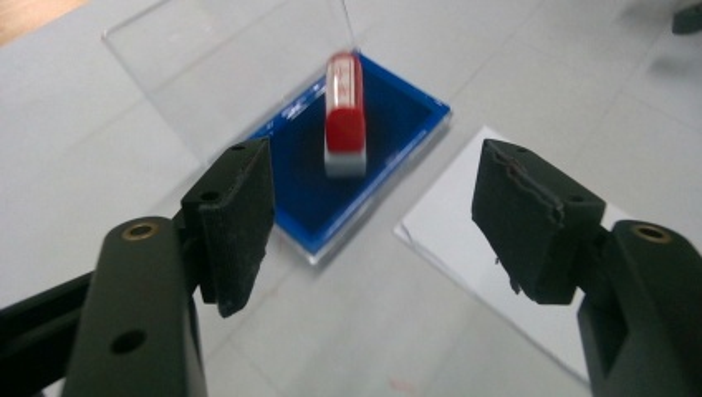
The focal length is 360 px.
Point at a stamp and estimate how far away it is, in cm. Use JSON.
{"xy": [345, 124], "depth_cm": 18.3}
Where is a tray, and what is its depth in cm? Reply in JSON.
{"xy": [389, 124], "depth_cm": 23.1}
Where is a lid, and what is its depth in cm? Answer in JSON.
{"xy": [230, 75], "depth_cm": 24.1}
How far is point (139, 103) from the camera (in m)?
0.255
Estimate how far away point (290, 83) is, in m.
0.265
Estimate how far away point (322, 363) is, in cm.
18.0
